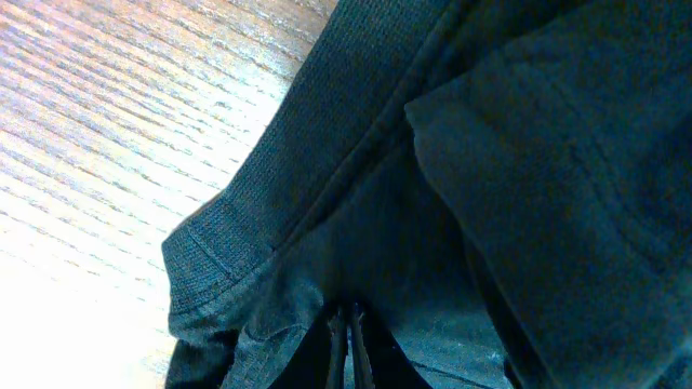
Prompt: Which one is farther, camera-wise: the surface at (282, 81) or the surface at (47, 241)? Tell me briefly.
Response: The surface at (47, 241) is further away.

Prompt: Report the point-to-point distance between the surface at (282, 81) and the surface at (47, 241). (in centimetres) Tell me briefly.
Response: It's about 8.6 cm.

Prompt: Please compute the straight-line distance between the surface at (164, 303) and the surface at (155, 206). (in centimetres) Tell me briefly.
Response: Roughly 3.3 cm in a straight line.

Prompt: How far apart are the surface at (260, 267) and the surface at (18, 151) in real space, point to point in centimetres? Tell me briefly.
Response: approx 6.9 cm

Prompt: Depth order question: does the surface at (327, 68) come after the surface at (164, 303) going away from the camera? Answer yes or no.
Response: no

Prompt: distance from camera to the surface at (18, 151) in centimetres? Tell me briefly.
Response: Estimated at 9.0 cm.

Prompt: I want to know how far the surface at (155, 206) is from the camera. (in centimetres) Tell me briefly.
Response: Somewhere near 9.3 cm.

